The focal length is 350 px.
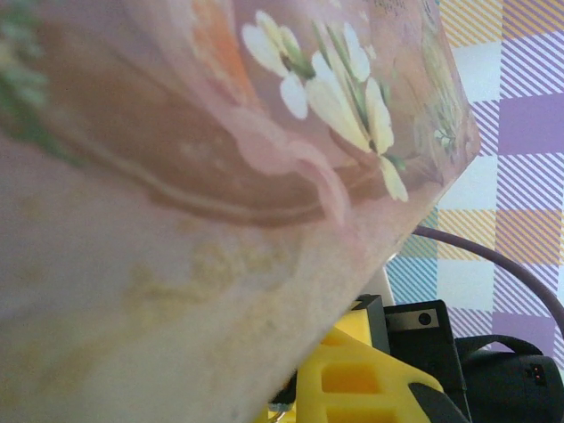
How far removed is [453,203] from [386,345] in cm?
51.4

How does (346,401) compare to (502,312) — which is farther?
(502,312)

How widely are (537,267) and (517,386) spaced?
1.534ft

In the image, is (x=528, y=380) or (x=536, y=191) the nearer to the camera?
(x=528, y=380)

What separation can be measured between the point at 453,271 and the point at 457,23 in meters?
0.411

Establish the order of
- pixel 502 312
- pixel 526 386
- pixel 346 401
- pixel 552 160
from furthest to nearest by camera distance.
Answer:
pixel 502 312
pixel 552 160
pixel 526 386
pixel 346 401

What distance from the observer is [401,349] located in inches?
6.75

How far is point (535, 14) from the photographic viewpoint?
522 mm

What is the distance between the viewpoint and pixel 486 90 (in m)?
0.558

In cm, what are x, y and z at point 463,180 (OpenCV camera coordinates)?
(30.6, -5.2, 58.8)

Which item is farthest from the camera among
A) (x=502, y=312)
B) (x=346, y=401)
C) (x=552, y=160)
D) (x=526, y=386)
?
(x=502, y=312)

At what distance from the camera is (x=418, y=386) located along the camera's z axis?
61mm

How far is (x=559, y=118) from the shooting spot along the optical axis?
1.732 ft

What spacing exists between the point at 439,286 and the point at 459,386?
51.7 centimetres

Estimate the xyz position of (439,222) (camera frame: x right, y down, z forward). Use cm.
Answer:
(27.5, 1.9, 61.1)

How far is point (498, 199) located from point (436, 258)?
0.462 ft

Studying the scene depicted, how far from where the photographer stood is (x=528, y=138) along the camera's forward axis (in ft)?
1.789

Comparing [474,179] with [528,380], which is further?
[474,179]

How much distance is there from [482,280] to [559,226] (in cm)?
14.1

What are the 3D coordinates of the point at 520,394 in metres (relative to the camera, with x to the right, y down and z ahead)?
(0.131, 0.101, 0.191)

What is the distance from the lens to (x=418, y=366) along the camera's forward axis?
0.164m

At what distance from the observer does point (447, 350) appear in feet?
0.534

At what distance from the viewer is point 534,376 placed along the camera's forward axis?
0.638 ft
